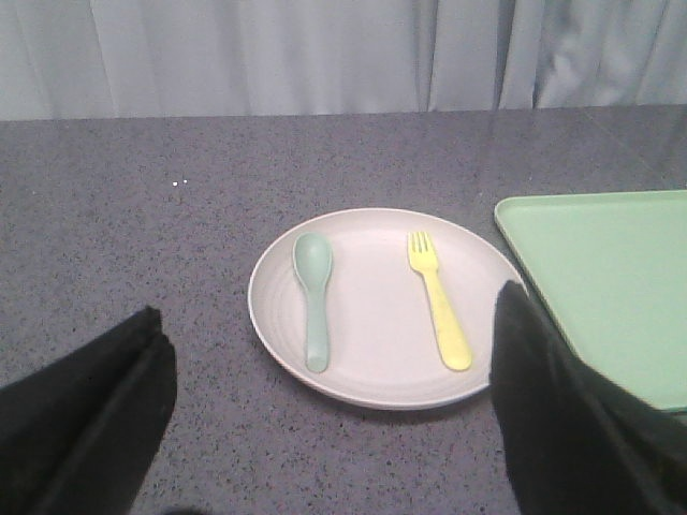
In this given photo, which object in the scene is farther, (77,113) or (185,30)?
(77,113)

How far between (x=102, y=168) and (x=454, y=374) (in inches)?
18.42

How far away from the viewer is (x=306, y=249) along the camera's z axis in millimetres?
475

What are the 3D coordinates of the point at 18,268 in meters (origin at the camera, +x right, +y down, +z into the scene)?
(-0.294, 0.032, 0.479)

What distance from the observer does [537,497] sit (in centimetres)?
9.0

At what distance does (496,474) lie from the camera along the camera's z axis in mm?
333

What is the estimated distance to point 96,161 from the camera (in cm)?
63.4

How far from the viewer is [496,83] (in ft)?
2.500

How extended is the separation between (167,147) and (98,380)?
630 mm

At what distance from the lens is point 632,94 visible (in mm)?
800

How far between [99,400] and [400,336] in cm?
35.6

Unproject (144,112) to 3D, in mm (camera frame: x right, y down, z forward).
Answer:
(-276, -168, 730)

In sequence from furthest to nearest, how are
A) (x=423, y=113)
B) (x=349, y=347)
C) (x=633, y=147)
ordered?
1. (x=423, y=113)
2. (x=633, y=147)
3. (x=349, y=347)

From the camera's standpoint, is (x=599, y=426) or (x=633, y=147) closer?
(x=599, y=426)

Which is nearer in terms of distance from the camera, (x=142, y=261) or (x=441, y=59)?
(x=142, y=261)

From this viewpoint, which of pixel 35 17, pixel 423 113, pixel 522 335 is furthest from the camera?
pixel 423 113

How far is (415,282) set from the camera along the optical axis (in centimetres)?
46.9

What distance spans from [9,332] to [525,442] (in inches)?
17.36

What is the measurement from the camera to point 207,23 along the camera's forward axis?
0.672 metres

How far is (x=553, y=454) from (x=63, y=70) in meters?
0.760

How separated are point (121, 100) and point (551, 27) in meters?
0.596

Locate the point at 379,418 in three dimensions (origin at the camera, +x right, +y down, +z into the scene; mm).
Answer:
(24, 128, 364)

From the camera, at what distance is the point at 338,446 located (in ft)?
1.133
